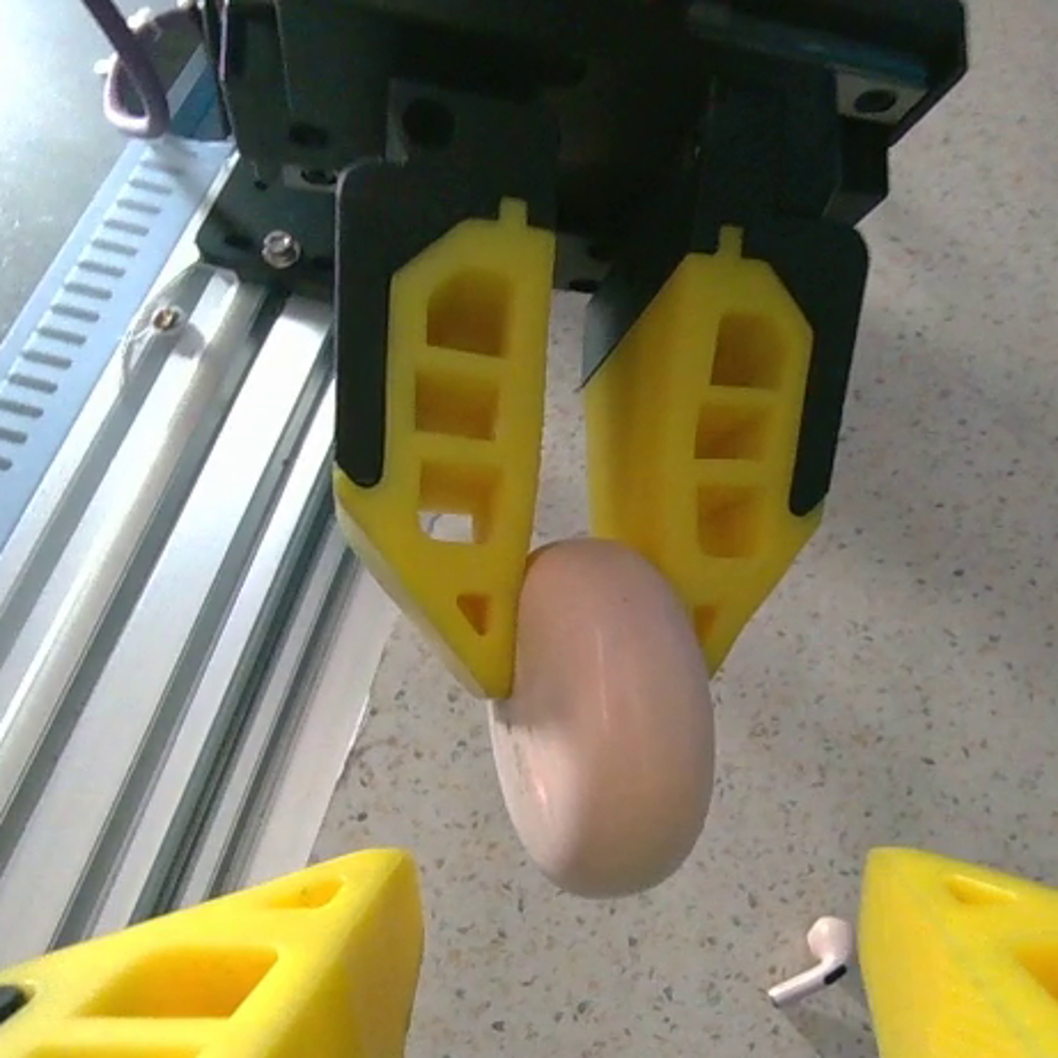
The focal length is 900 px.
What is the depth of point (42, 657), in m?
0.284
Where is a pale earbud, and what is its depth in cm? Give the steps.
Location: (829, 939)
Opposite edges: (794, 1001), (847, 923)
Size in the image = √((847 - 794)² + (1001 - 923)²) = 94 px
True size ≈ 2.8 cm
Distance = focal length · true size / size in the image = 900 · 2.8 / 94 = 26.8 cm
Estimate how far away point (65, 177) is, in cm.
36.2
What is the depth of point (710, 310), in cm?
11.7
